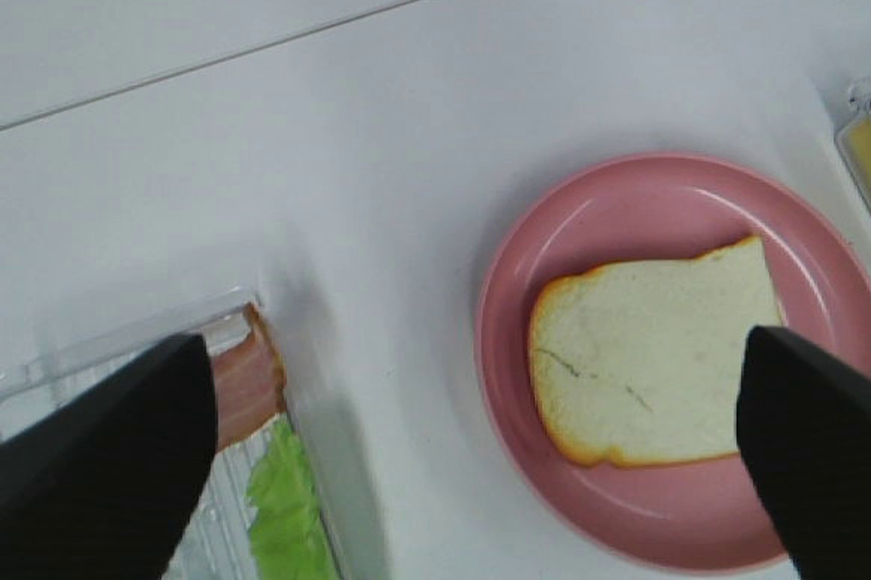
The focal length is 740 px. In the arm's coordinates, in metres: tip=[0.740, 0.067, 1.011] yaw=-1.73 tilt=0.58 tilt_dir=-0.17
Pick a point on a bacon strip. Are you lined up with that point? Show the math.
Bacon strip: pixel (247, 371)
Where the gripper would land: (458, 361)
Gap right in the image ≈ -0.108 m
Gap up in the image ≈ -0.006 m
Image right, in the arm's axes = (cos(yaw), sin(yaw)) = (cos(-1.73), sin(-1.73)) = (-0.159, -0.987)
Image up, in the arm's axes = (-sin(yaw), cos(yaw)) = (0.987, -0.159)
Move = gap right × image right + gap up × image up = -0.108 × (-0.159, -0.987) + (-0.006) × (0.987, -0.159) = (0.011, 0.108) m
New position = tip + move = (0.740, 0.067) + (0.011, 0.108) = (0.751, 0.175) m
Length of the move = √(0.011² + 0.108²) = 0.109 m
Lined up (within 0.02 m)? 0.109 ≥ 0.02, so no
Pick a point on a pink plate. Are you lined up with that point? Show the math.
Pink plate: pixel (692, 516)
Where the gripper would land: (458, 361)
Gap right in the image ≈ 0.119 m
Gap up in the image ≈ -0.072 m
Image right, in the arm's axes = (cos(yaw), sin(yaw)) = (cos(-1.73), sin(-1.73)) = (-0.159, -0.987)
Image up, in the arm's axes = (-sin(yaw), cos(yaw)) = (0.987, -0.159)
Move = gap right × image right + gap up × image up = 0.119 × (-0.159, -0.987) + (-0.072) × (0.987, -0.159) = (-0.090, -0.106) m
New position = tip + move = (0.740, 0.067) + (-0.090, -0.106) = (0.650, -0.039) m
Length of the move = √((-0.090)² + (-0.106)²) = 0.139 m
Lined up (within 0.02 m)? 0.139 ≥ 0.02, so no
